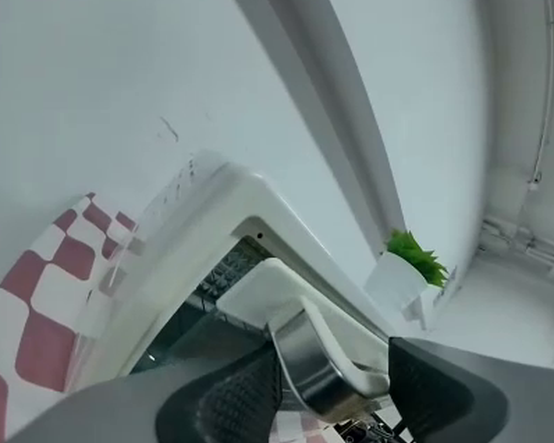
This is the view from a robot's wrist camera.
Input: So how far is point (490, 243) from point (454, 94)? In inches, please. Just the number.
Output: 98.5
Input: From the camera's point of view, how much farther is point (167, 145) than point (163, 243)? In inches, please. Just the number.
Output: 16.9
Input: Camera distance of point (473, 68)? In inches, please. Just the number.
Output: 30.0
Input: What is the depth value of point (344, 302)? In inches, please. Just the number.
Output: 5.9
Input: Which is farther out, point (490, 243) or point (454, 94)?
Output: point (490, 243)
